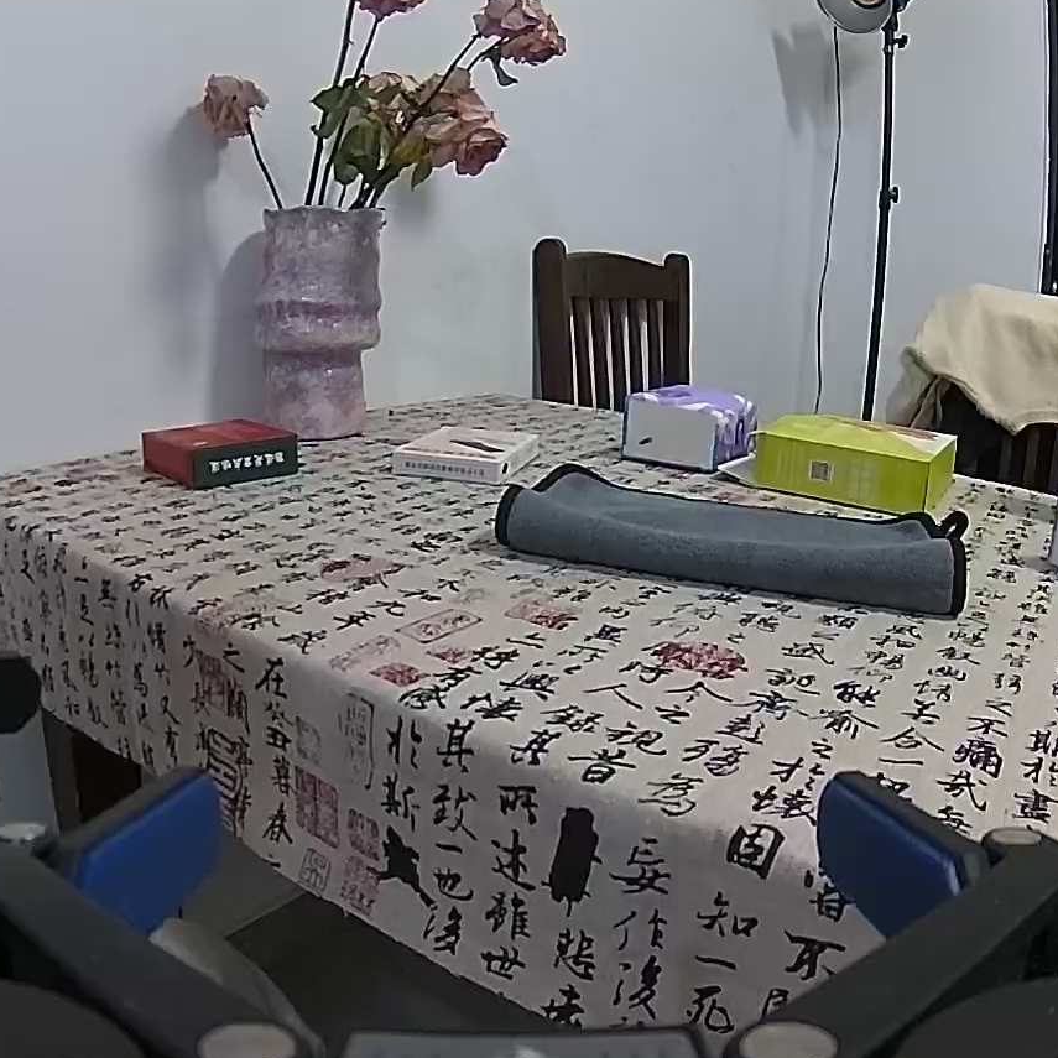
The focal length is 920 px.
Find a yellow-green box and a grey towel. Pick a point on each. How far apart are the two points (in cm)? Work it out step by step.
Yellow-green box: at (832, 458), depth ≈ 78.6 cm
Grey towel: at (907, 564), depth ≈ 52.1 cm
Offset across the image ≈ 10.3 cm
Depth offset = 78.6 − 52.1 = 26.5 cm
Straight-line distance = √(offset across the image² + depth offset²) = √(10.3² + 26.5²) = 28.4 cm
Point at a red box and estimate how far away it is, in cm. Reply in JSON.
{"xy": [207, 453], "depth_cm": 72.6}
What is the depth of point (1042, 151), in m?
1.849
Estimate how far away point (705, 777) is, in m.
0.340
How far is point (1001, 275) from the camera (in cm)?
195.8
